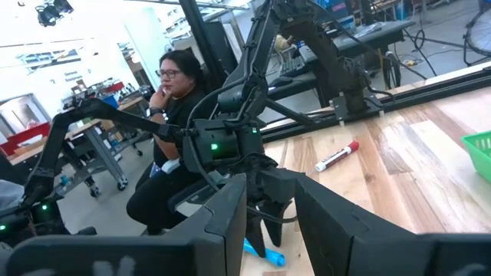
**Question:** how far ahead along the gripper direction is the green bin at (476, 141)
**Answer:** 0.264 m

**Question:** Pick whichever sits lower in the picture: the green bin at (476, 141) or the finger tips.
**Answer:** the finger tips

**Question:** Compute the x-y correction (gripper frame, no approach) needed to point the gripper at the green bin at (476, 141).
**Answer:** 0.349 m right, 0.082 m down

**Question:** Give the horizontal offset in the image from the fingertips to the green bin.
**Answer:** 0.349 m right

